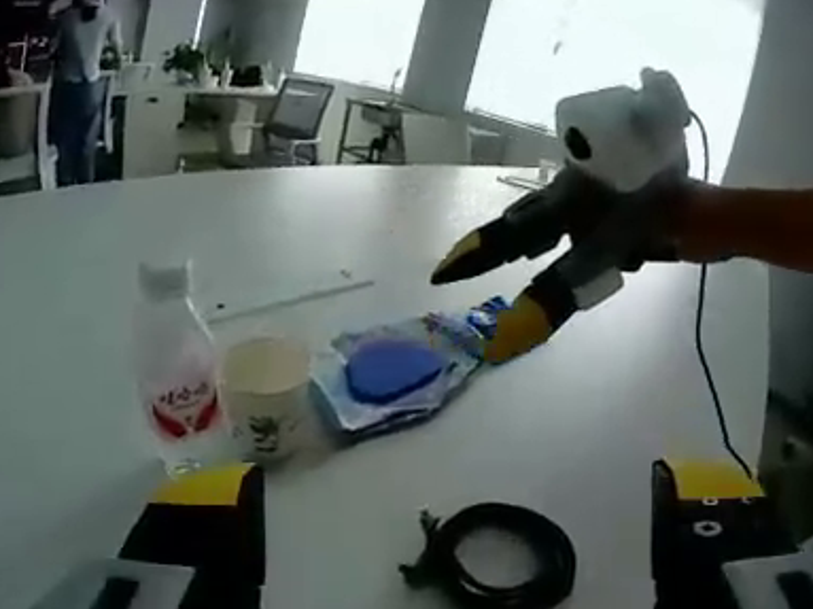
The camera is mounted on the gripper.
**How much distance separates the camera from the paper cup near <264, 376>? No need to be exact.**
30 cm.

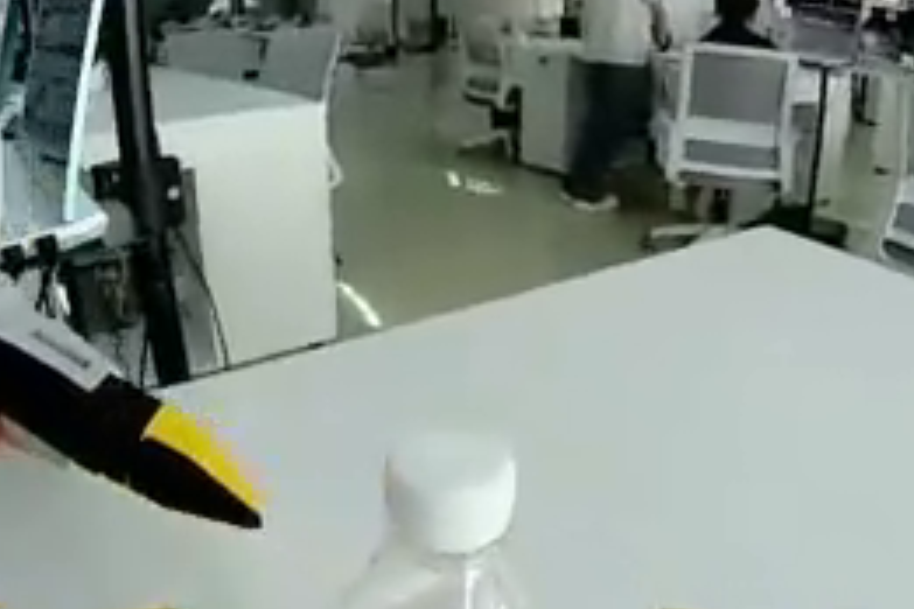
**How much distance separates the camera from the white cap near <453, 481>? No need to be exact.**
17 cm.

